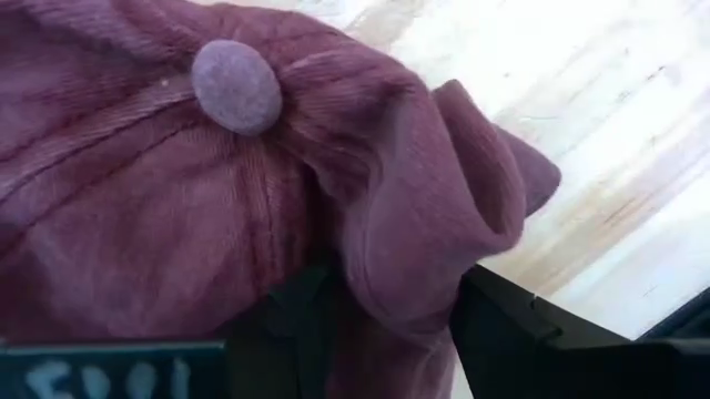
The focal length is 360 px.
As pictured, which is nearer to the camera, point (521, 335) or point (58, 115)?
point (521, 335)

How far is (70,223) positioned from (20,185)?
14 millimetres

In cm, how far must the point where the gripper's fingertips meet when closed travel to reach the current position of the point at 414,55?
6.5

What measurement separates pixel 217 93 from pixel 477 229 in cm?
7.1

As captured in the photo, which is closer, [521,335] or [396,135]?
[521,335]

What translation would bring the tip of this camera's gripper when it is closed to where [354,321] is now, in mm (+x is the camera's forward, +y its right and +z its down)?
(-7, -11, 15)

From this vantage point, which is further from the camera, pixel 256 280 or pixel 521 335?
pixel 256 280

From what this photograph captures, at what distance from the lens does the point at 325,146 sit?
0.316ft

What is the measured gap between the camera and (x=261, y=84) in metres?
0.089

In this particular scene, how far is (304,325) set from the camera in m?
0.067

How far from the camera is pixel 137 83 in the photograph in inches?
3.60

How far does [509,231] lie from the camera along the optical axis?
0.087m

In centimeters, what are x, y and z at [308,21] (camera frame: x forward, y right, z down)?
(9.3, -1.3, -4.7)

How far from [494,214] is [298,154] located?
0.176ft

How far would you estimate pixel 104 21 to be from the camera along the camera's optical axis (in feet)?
0.275

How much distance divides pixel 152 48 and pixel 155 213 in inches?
1.69

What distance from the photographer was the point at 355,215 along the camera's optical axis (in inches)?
3.84

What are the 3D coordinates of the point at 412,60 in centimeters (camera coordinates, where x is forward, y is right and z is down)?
(11.0, 1.7, -4.4)

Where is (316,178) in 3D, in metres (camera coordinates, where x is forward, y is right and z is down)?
(0.103, -0.012, -0.007)

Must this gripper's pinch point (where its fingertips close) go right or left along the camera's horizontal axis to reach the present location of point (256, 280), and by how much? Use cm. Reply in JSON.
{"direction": "left", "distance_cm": 4.0}

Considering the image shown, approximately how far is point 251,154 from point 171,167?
2.2cm

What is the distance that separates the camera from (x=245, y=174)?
9.9 centimetres

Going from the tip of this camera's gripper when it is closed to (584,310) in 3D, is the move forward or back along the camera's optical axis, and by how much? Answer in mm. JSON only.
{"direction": "forward", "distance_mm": 58}

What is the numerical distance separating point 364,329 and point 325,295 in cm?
2.3

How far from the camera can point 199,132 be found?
9.7cm
